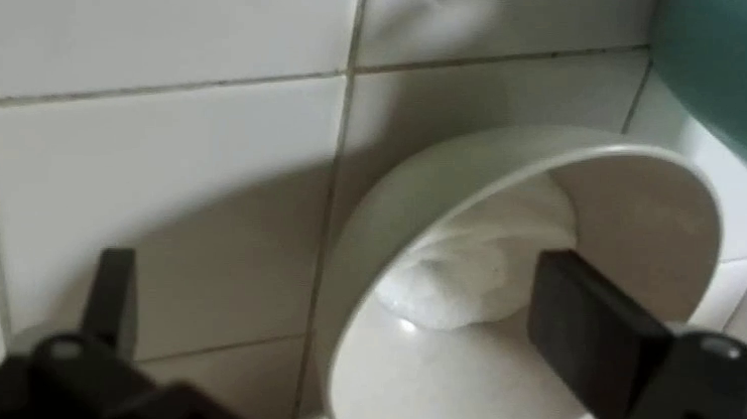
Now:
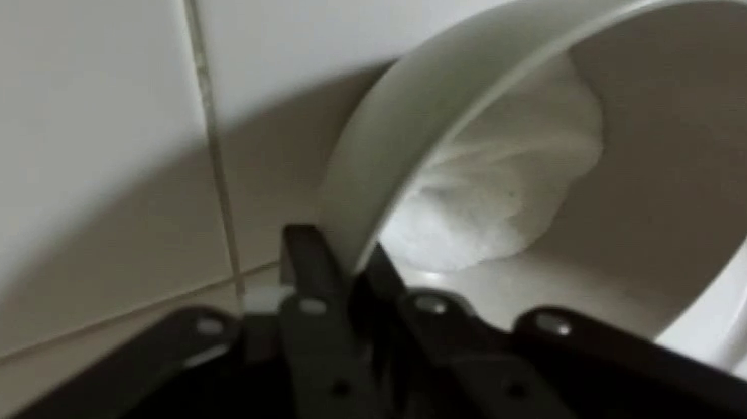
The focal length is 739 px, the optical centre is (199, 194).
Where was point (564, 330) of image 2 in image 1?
on the gripper
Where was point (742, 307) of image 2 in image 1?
out of view
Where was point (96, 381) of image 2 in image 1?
on the gripper
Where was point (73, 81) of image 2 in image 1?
out of view
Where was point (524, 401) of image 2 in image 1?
on the gripper
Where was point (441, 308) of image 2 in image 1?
on the gripper
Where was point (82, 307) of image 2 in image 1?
out of view
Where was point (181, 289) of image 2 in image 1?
out of view
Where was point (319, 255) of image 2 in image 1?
on the gripper
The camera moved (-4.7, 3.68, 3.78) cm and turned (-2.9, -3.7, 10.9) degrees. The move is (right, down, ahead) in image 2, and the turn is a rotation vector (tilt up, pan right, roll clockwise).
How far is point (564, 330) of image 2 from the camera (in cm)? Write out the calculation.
Same point in image 1: it moves with the camera, so can't triangulate
Depth ≈ 11.8 cm
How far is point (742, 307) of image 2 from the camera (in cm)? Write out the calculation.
Same point in image 1: out of view, so can't triangulate
Depth ≈ 31.9 cm
